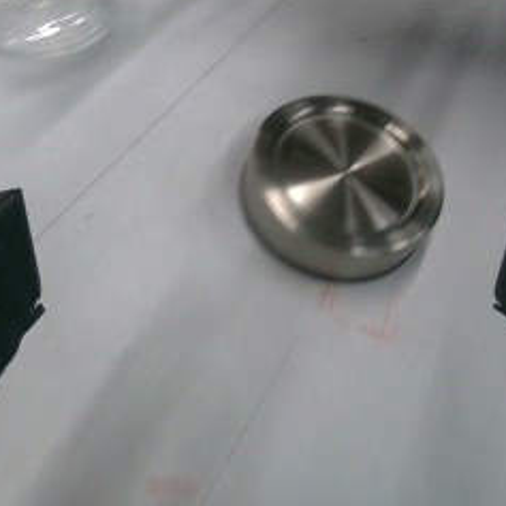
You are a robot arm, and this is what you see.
width of the round brushed-metal lid @ [340, 184] in scene = 0.070 m
